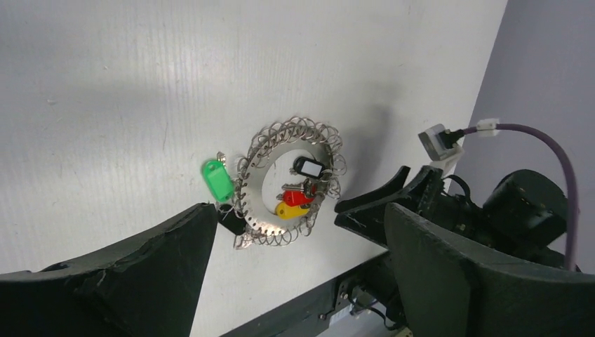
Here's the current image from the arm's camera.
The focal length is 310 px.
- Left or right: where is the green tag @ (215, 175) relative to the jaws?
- left
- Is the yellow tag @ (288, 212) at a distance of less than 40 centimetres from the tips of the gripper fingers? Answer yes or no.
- yes
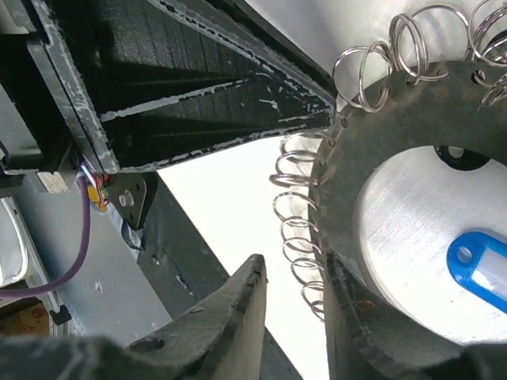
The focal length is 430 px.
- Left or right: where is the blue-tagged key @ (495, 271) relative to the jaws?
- right
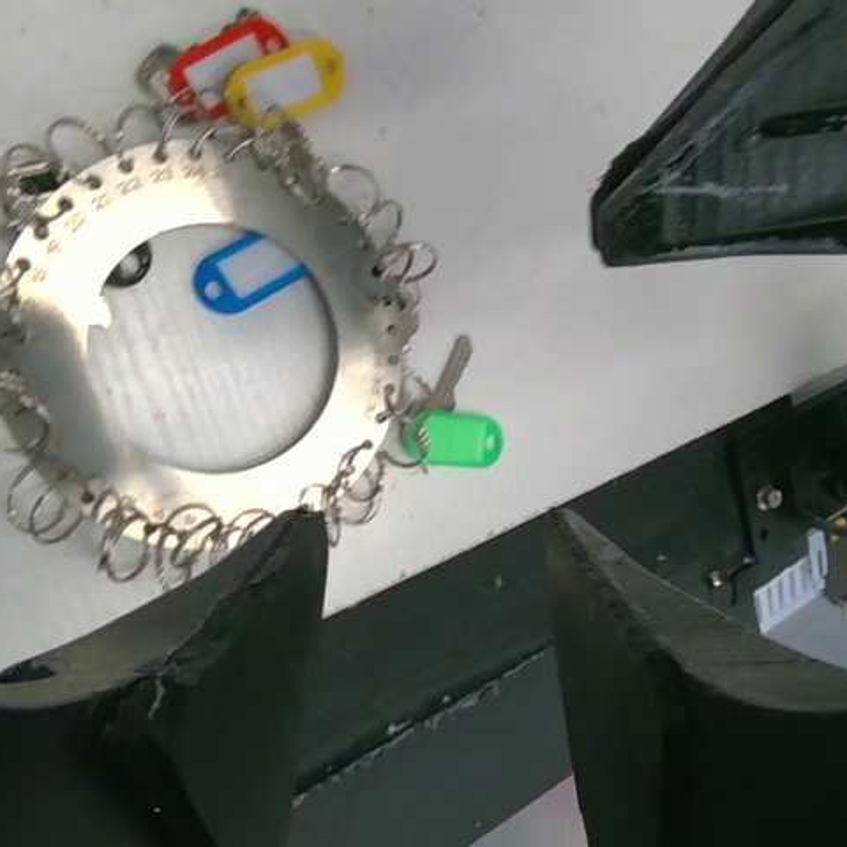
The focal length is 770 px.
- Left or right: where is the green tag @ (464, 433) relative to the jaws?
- right
